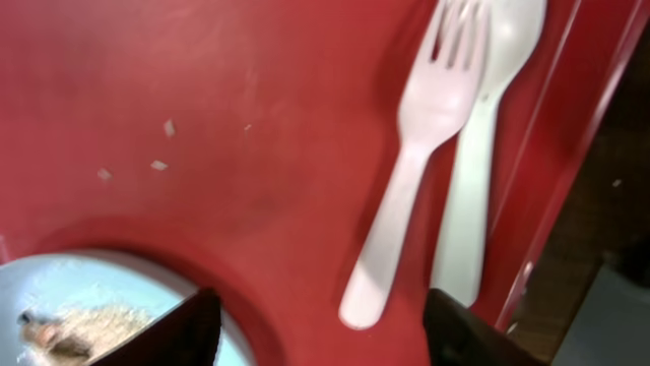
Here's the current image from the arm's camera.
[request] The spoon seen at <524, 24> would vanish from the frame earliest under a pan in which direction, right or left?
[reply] left
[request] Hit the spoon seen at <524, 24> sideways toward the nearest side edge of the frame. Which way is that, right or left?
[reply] right
